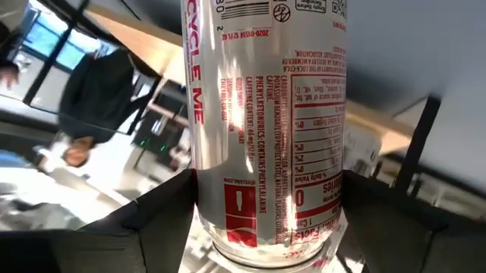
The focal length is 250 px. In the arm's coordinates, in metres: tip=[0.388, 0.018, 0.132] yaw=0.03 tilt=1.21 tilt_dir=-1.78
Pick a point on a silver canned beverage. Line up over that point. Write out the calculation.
Silver canned beverage: pixel (266, 45)
Where the gripper would land: above the image
Gap right in the image ~ -0.026 m
Gap up in the image ~ 0.041 m, after correcting for the viewing angle (in raw pixels, the point is below the landing spot)
Image right, in the arm's axes = (cos(yaw), sin(yaw)) = (cos(0.03), sin(0.03)) = (1.000, 0.030)
Image up, in the arm's axes = (-sin(yaw), cos(yaw)) = (-0.030, 1.000)
Move = gap right * image right + gap up * image up = -0.026 * (1.000, 0.030) + 0.041 * (-0.030, 1.000) = (-0.027, 0.040) m
Target = tip + move = (0.388, 0.018) + (-0.027, 0.040) = (0.361, 0.058) m
Length of the move = sqrt((-0.027)**2 + 0.040**2) = 0.048 m
Lined up before moving (within 0.02 m)? 0.048 >= 0.02, so no
